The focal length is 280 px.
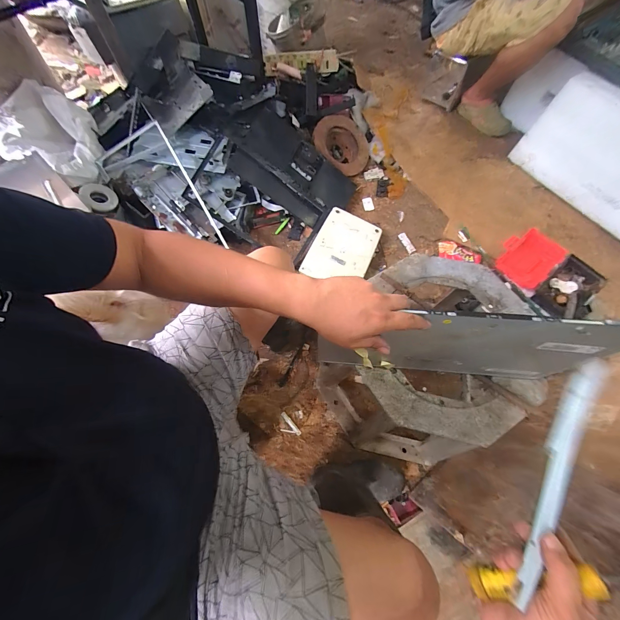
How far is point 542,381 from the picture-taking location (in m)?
0.554

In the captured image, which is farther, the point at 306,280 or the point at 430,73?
the point at 430,73

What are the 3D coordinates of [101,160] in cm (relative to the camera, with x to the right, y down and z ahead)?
(-68.2, -48.7, 93.0)

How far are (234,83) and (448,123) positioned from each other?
95.6cm

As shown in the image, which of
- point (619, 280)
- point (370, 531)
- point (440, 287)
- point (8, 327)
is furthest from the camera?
point (619, 280)

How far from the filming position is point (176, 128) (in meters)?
0.916

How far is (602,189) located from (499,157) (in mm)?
383

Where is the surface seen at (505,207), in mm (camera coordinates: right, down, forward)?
(773, -404, 1123)

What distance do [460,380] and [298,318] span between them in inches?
31.08

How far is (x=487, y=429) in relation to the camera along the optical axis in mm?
529

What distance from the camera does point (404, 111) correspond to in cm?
130.9

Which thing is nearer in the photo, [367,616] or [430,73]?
[367,616]

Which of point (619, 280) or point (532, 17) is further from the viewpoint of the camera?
point (619, 280)

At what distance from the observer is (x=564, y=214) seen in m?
1.172

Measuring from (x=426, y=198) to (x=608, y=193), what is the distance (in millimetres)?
624

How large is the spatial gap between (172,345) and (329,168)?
0.920 metres

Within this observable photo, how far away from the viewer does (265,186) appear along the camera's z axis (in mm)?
1051

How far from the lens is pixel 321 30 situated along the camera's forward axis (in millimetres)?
1134

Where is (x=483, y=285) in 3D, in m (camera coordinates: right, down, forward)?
(0.395, -0.056, 0.648)

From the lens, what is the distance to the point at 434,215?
45.28 inches

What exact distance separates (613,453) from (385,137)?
1.279m

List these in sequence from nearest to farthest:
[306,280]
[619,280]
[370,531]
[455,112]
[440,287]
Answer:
[306,280] → [370,531] → [440,287] → [619,280] → [455,112]

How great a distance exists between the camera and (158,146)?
3.130 feet
